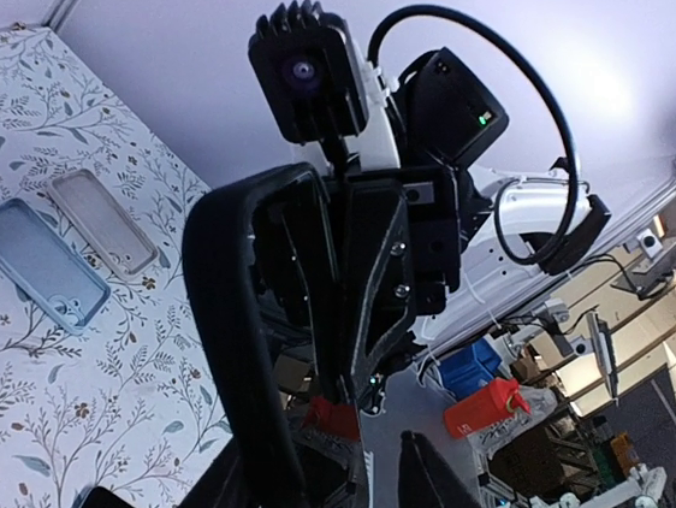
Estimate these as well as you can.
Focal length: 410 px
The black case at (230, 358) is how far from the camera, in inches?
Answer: 2.6
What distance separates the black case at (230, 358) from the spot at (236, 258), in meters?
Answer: 0.017
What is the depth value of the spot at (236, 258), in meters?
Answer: 0.065
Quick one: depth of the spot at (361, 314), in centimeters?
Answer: 13.0
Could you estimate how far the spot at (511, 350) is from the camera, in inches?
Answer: 52.8
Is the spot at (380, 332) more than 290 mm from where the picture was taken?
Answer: no
